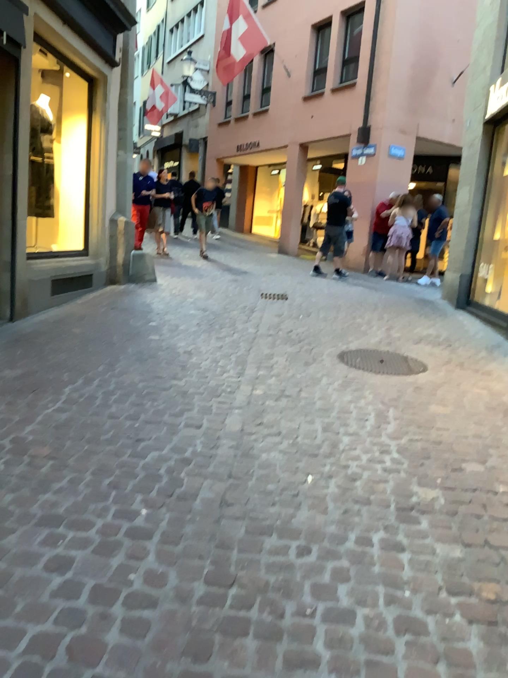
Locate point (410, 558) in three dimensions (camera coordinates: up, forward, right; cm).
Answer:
(-83, 205, 57)

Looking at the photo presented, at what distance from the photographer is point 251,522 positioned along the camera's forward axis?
7.27 feet

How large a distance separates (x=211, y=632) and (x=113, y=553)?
0.48 m

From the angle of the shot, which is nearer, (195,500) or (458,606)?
(458,606)

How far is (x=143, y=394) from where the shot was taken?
347 cm

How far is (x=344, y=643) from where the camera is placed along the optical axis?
1.64 meters

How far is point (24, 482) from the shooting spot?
2326 millimetres

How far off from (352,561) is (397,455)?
39.1 inches

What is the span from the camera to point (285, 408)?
3.49 metres

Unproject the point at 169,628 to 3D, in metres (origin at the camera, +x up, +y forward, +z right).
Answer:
(-0.87, 1.64, -0.24)

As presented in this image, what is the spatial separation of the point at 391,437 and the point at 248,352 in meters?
1.73

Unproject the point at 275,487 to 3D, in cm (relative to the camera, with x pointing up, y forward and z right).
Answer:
(-69, 250, 10)

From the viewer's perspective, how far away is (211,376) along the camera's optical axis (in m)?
3.96

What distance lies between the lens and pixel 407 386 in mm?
4090

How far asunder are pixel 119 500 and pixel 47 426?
830mm

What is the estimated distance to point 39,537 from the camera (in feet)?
6.49

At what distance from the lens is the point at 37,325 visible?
188 inches

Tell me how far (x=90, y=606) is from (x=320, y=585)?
0.74m

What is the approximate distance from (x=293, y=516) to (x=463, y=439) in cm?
136
